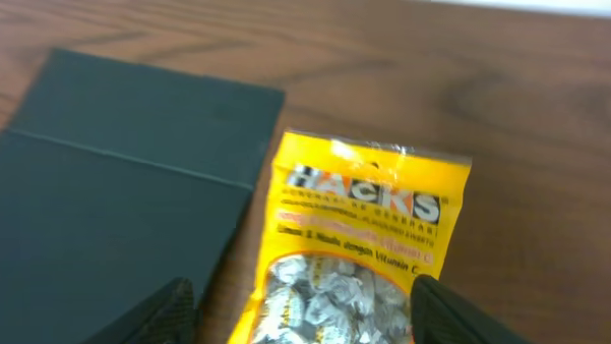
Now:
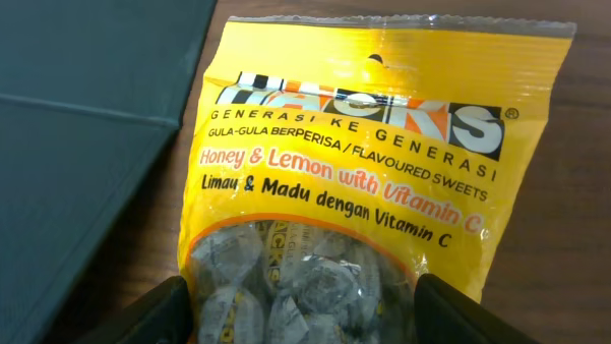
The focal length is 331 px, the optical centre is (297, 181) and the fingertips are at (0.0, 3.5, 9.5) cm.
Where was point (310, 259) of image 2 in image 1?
[335, 275]
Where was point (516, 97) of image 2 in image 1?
[446, 192]
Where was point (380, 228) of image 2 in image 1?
[378, 261]
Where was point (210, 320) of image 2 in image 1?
[278, 304]
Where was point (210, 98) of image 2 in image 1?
[279, 179]
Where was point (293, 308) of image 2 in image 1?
[326, 300]
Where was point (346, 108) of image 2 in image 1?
[358, 194]
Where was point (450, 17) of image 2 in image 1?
[414, 150]
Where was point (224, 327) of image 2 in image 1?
[284, 307]
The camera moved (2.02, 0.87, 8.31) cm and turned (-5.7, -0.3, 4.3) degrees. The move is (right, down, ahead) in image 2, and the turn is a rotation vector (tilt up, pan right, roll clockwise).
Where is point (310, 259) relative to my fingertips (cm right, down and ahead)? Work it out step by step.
In image 1: (335, 275)
Lens distortion: small
Corrected for the turn = (335, 275) rotated by (5.7, 0.3, -4.3) degrees = (341, 237)
Disparity in x = 341 − 310 = 31 px
Pixels from centre = 341 − 297 = 44 px
Depth = (focal length × move right − pixels from centre × move ahead) ÷ disparity = (331 × 2.02 − 44 × 8.31) ÷ 31 = (668.62 − 365.64) ÷ 31 = 302.98 ÷ 31 = 9.8 cm
Right of the camera = (x − centre x) × depth ÷ focal length = (310 − 297) × 9.8 ÷ 331 = 0.4 cm
Down from the camera = (y − centre y) × depth ÷ focal length = (259 − 181) × 9.8 ÷ 331 = 2.3 cm
From the fingertips = (right, down, depth) − fingertips = (0.4, 2.3, 9.8) − (0.0, 3.5, 9.5) = (0.4, -1.2, 0.3) cm
Between the fingers? maybe
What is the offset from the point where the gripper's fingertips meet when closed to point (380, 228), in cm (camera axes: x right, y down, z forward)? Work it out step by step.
In image 1: (378, 261)
Lens distortion: small
Corrected for the turn = (378, 261) rotated by (5.7, 0.3, -4.3) degrees = (383, 221)
Disparity in y = 221 − 228 = -7 px, too small to triangulate
Depth ≈ 9.0 cm
Right of the camera = (x − centre x) × depth ÷ focal length = (380 − 297) × 9.0 ÷ 331 = 2.3 cm
Down from the camera = (y − centre y) × depth ÷ focal length = (228 − 181) × 9.0 ÷ 331 = 1.3 cm
From the fingertips = (right, down, depth) − fingertips = (2.3, 1.3, 9.0) − (0.0, 3.5, 9.5) = (2.3, -2.2, -0.5) cm
Between the fingers? no
